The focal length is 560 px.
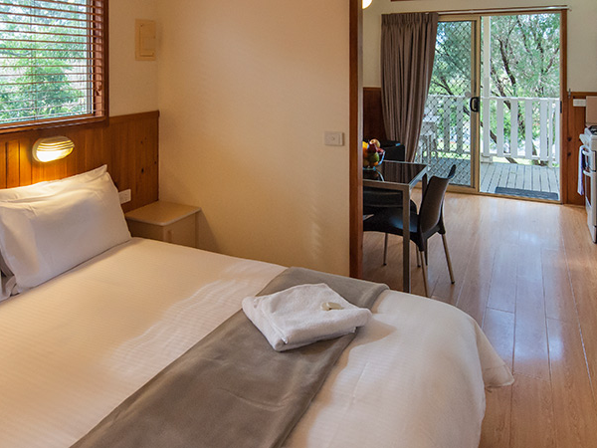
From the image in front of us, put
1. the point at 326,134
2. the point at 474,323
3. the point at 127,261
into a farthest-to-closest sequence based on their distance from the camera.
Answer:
the point at 326,134
the point at 127,261
the point at 474,323

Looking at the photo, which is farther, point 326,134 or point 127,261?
point 326,134

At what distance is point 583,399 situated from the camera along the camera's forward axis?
262cm

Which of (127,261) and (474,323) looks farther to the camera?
(127,261)

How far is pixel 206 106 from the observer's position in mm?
3612

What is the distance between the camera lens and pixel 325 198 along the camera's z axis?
11.1ft

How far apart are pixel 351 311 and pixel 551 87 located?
6.38 m

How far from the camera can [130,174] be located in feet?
11.7

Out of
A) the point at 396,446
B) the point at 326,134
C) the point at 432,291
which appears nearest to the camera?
the point at 396,446

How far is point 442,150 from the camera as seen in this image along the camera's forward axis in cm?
701

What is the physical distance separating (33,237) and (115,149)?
106cm

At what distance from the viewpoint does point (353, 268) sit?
3388 mm

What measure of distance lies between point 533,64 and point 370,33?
2.16 meters

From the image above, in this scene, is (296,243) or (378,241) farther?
(378,241)

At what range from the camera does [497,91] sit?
24.6 feet

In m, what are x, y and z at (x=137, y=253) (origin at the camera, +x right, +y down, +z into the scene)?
(-0.84, 0.15, 2.88)

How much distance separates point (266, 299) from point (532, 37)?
20.4 ft

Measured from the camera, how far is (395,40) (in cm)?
663

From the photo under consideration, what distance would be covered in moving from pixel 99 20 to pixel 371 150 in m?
1.85

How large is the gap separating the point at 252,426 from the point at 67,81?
2.39 m

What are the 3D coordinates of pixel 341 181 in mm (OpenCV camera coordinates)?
(257, -251, 3316)

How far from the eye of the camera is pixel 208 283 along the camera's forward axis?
251cm

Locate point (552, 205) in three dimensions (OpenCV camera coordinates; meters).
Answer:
(2.84, -0.21, 6.29)
